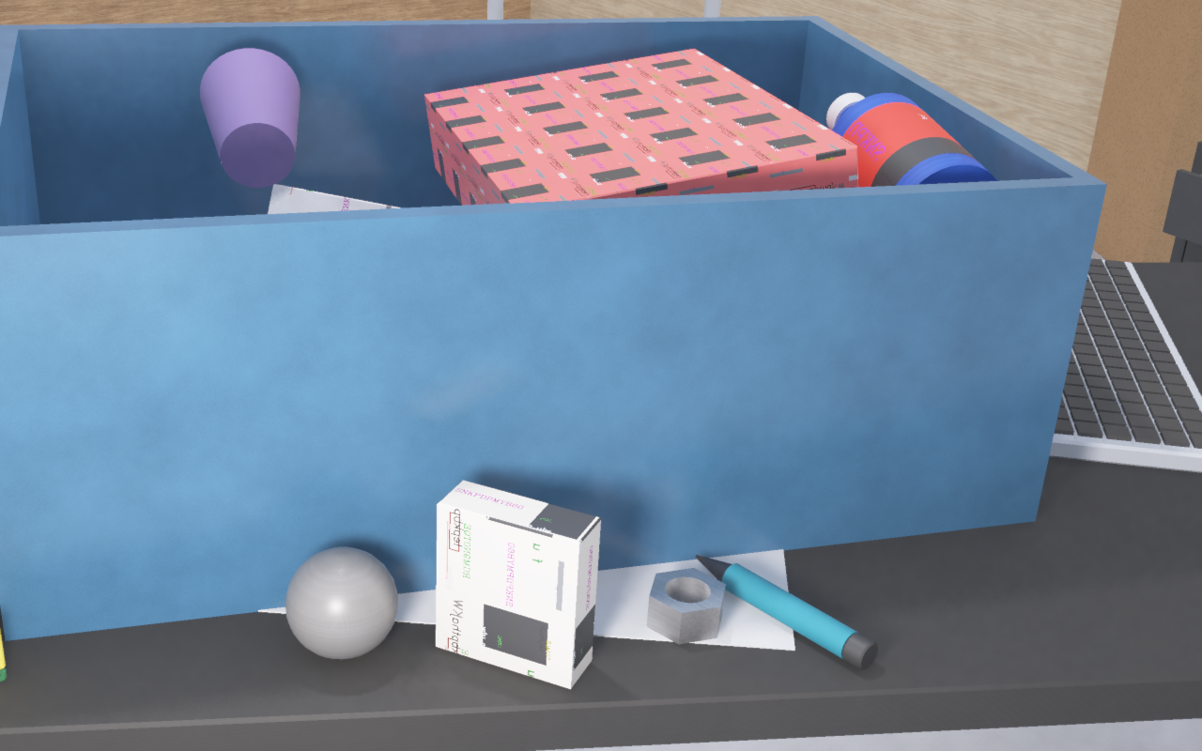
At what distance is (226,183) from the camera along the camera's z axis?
110.3cm

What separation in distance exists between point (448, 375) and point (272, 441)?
9.5 cm

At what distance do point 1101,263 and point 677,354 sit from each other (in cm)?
63.3

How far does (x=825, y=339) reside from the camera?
2.759 feet

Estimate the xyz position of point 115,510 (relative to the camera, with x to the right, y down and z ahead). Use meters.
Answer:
(-0.244, 0.068, 0.764)

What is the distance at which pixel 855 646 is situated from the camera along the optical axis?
2.596 ft

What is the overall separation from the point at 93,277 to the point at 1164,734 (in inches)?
65.79

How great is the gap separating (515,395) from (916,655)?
255 mm

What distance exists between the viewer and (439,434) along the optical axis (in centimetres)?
79.8

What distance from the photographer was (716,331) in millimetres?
819

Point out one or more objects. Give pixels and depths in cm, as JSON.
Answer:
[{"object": "marker", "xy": [793, 612], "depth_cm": 81.7}, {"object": "nut", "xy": [685, 605], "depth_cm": 80.4}]

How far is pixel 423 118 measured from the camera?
3.685 feet

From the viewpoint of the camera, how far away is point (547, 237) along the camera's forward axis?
766 millimetres

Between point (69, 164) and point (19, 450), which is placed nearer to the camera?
point (19, 450)

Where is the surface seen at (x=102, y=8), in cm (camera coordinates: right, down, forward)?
(-138.9, -102.3, 424.5)

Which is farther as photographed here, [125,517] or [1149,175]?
[1149,175]

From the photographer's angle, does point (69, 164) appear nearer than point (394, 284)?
No

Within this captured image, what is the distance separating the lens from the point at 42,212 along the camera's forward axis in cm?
107.4
